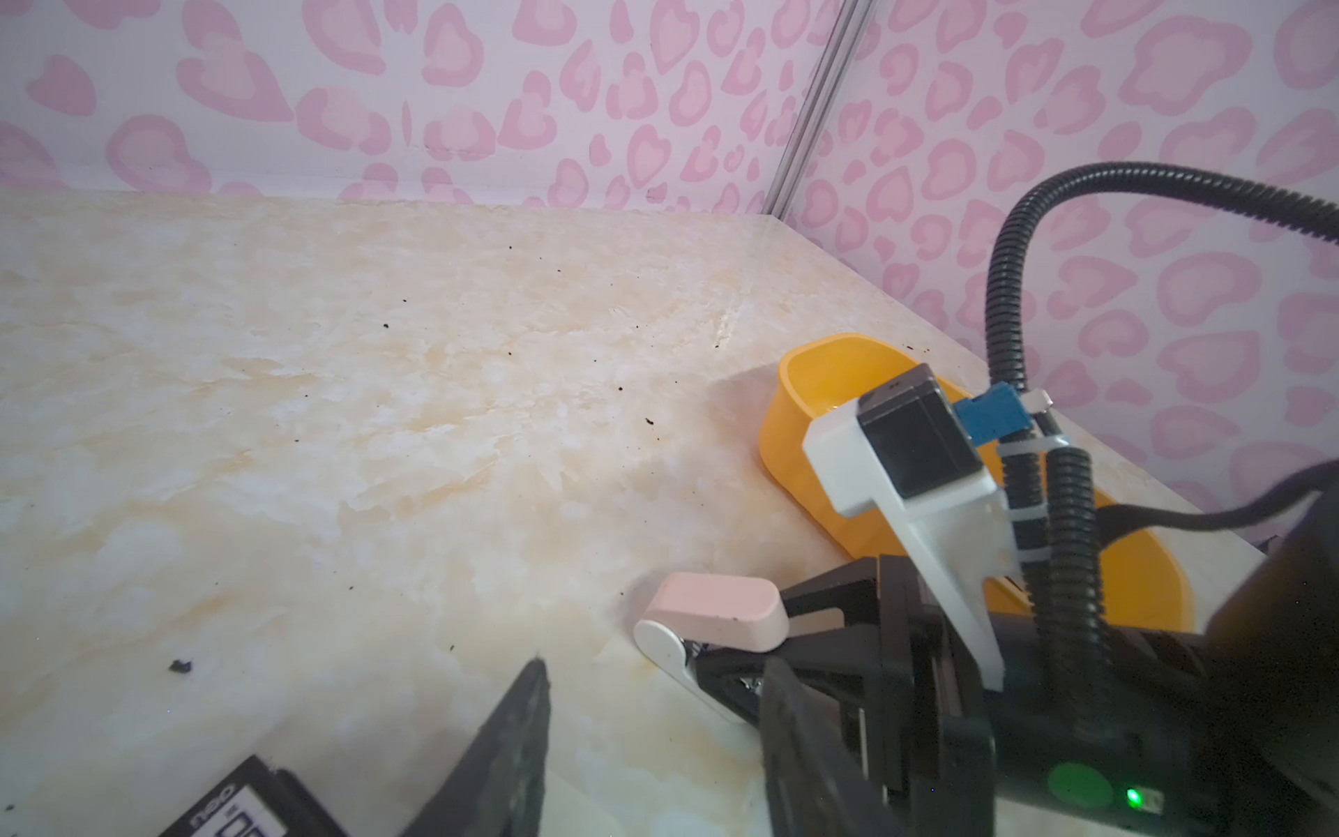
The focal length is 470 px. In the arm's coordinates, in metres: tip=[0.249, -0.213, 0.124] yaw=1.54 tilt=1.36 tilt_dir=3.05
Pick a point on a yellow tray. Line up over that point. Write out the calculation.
Yellow tray: at (839, 367)
Spot straight below the gripper: below the image
Error right in the image: about 0.182 m
Error up in the image: about 0.278 m
Image right, in the arm's axes = (cos(yaw), sin(yaw)) = (cos(1.54), sin(1.54)) = (0.031, 1.000)
Image up, in the arm's axes = (-sin(yaw), cos(yaw)) = (-1.000, 0.031)
Move = error right * image right + error up * image up = 0.182 * (0.031, 1.000) + 0.278 * (-1.000, 0.031) = (-0.272, 0.191) m
New position = tip + move = (0.249, -0.213) + (-0.272, 0.191) = (-0.023, -0.022) m
Distance to move = sqrt((-0.272)^2 + 0.191^2) = 0.332 m
Lined up before moving (within 0.02 m)? 0.332 >= 0.02, so no
